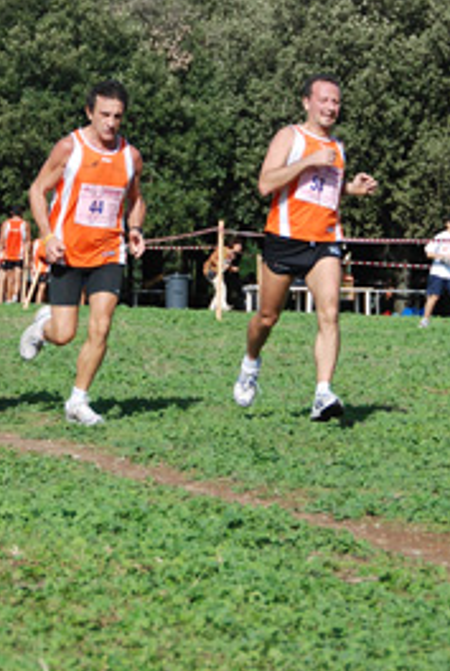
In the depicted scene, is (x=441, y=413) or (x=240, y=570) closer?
(x=240, y=570)

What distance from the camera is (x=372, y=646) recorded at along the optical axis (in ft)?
19.2

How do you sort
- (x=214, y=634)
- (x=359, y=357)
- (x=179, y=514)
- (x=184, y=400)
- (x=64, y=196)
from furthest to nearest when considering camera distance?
(x=359, y=357) > (x=184, y=400) > (x=64, y=196) > (x=179, y=514) > (x=214, y=634)

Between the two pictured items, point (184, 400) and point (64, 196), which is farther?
point (184, 400)

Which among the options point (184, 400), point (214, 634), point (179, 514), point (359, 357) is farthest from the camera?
point (359, 357)

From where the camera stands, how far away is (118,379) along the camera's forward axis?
16.0 metres

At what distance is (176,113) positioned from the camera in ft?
171

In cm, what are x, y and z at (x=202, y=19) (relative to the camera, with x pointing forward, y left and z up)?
(5845, 81, 1155)

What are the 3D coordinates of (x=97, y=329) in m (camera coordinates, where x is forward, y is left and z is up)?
(12.12, 0.95, 0.05)

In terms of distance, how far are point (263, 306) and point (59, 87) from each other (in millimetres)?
39482

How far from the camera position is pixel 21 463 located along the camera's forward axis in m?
10.0

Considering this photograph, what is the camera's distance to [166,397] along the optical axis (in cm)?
1438

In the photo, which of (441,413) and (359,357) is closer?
(441,413)

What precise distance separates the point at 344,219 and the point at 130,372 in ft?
103

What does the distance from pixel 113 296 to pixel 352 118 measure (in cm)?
3745

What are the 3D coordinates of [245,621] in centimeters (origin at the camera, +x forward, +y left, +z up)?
(611, -7, -106)

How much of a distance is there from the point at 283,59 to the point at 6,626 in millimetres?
45781

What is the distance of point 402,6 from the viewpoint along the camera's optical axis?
160 ft

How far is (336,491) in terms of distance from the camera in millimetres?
9298

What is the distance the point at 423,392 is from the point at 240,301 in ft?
118

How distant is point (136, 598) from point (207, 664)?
917 millimetres

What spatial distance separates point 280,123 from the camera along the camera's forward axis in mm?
50973

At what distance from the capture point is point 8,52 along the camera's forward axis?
166 ft
